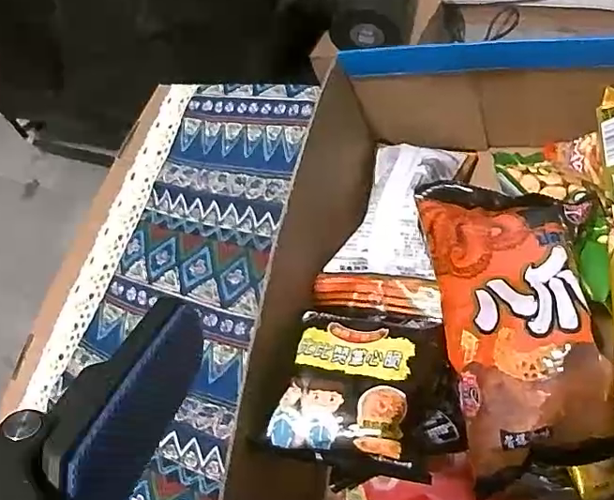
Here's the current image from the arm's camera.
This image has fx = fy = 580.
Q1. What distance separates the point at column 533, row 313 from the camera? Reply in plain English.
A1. The image puts the point at column 533, row 313 at a depth of 25.4 cm.

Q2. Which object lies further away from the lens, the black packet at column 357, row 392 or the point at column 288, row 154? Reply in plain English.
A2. Between the black packet at column 357, row 392 and the point at column 288, row 154, the more distant from the lens is the point at column 288, row 154.

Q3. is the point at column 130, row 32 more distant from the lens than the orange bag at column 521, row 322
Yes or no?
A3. yes

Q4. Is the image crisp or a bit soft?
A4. A bit soft, with some blur

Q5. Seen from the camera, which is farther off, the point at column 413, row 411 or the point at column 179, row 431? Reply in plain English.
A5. Between the point at column 413, row 411 and the point at column 179, row 431, the more distant from the lens is the point at column 179, row 431.

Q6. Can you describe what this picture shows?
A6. A cardboard box with a blue edge holds a jumble of brightly coloured snack packets, many with Chinese writing on them. Beside it is a surface covered with a blue, white and red geometric patterned cloth. A dark gripper finger reaches in from the lower left.

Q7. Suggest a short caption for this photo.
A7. Robot gripper beside a box of snacks

